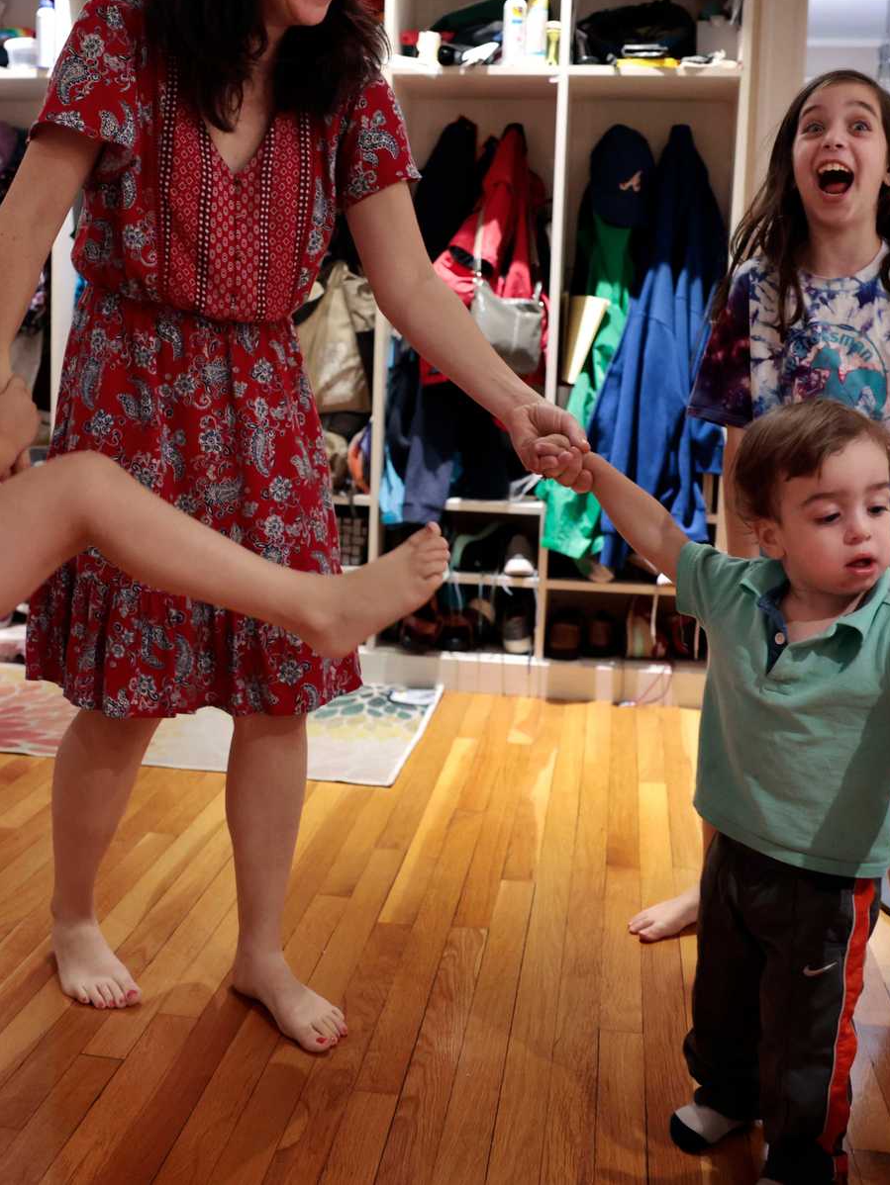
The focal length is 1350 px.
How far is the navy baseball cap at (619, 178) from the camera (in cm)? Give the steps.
Endpoints: (627, 126), (610, 226)
True span ≈ 27.9 cm
Span in pixels = sqrt((627 - 610)^2 + (226 - 126)^2) = 101 px
Depth = focal length * true span / span in pixels = 1350 * 27.9 / 101 = 372.9 cm
